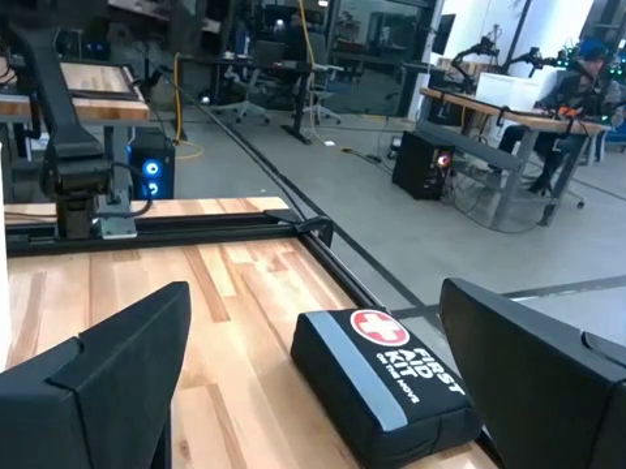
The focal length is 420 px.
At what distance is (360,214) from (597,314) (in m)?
1.59

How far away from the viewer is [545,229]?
3.57 m

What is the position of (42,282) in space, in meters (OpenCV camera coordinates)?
(-0.360, 0.063, 0.541)

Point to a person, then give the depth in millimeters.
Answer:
[582, 78], 3137 millimeters

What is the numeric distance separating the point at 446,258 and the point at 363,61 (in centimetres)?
358.5

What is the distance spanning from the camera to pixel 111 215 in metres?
0.66

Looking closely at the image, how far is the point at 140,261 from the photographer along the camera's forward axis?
0.63 m

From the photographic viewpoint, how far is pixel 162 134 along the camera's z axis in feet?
7.72

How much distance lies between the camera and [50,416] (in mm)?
51

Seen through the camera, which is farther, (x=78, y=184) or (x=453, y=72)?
(x=453, y=72)

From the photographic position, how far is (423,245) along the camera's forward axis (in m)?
2.95

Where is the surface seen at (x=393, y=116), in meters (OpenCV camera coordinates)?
(1.140, -1.694, 6.160)

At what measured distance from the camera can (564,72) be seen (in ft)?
10.35

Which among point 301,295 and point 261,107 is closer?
point 301,295

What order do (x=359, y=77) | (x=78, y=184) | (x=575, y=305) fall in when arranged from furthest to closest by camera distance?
(x=359, y=77) → (x=575, y=305) → (x=78, y=184)

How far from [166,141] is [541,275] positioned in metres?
2.49

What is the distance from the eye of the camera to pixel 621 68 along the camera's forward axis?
3.46 meters

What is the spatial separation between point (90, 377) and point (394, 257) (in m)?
2.72
